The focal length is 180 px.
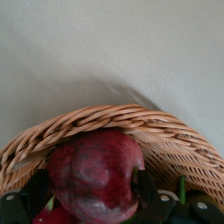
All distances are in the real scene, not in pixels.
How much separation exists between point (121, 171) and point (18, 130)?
123mm

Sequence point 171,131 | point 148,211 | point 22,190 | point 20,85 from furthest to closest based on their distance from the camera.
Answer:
point 20,85, point 171,131, point 22,190, point 148,211

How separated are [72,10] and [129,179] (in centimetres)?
15.3

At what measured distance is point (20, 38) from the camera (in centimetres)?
16.3

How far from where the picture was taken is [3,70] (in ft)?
0.553

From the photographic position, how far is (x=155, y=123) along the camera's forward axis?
0.142m

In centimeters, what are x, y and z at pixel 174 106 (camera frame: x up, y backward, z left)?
(0.6, -20.6, -7.0)

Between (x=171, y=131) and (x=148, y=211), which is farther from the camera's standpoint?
(x=171, y=131)

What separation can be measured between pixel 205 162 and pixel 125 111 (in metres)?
0.104

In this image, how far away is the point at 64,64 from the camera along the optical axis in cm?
17.5

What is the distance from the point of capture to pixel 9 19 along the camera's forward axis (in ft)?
0.514

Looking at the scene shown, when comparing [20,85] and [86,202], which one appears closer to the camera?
[86,202]

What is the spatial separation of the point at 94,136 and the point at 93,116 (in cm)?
2.7

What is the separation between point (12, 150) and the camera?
4.80 inches

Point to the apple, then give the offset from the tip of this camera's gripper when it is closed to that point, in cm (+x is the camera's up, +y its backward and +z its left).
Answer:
(93, 174), offset (2.0, 3.7, -0.5)

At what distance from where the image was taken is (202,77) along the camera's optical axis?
0.660ft

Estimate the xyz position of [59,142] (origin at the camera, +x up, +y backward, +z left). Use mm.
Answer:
(-25, -143, 42)

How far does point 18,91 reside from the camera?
0.176m
